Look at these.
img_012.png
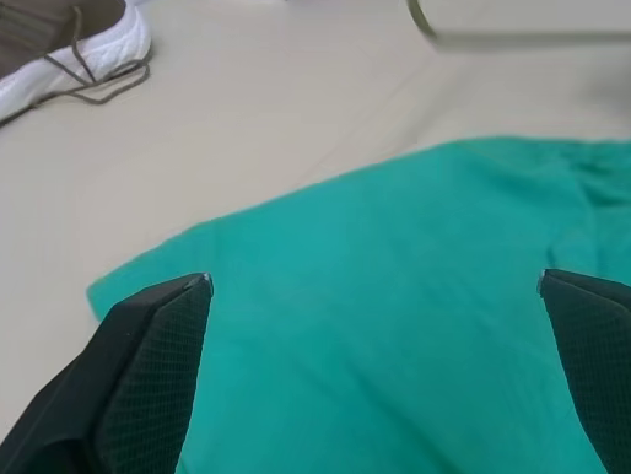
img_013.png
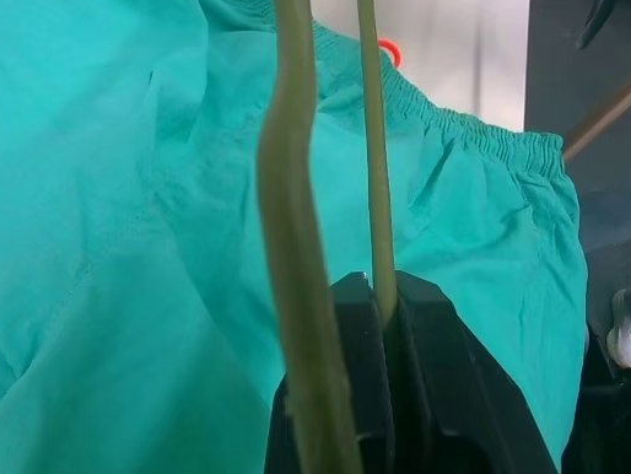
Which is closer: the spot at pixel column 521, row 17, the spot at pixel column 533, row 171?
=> the spot at pixel column 533, row 171
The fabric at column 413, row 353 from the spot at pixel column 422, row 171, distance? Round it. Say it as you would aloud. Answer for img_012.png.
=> fourteen centimetres
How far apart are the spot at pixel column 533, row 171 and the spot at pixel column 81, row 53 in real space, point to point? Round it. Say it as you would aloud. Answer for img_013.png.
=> twenty-four centimetres
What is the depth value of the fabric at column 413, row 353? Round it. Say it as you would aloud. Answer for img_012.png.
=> twenty-three centimetres
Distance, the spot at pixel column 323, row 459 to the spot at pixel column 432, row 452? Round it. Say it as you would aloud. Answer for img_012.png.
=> five centimetres
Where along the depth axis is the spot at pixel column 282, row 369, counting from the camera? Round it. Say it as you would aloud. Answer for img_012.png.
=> twenty-three centimetres
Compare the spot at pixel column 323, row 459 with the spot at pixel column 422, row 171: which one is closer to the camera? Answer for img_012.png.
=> the spot at pixel column 323, row 459
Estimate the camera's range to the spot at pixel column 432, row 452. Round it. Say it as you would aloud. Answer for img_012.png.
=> twenty centimetres
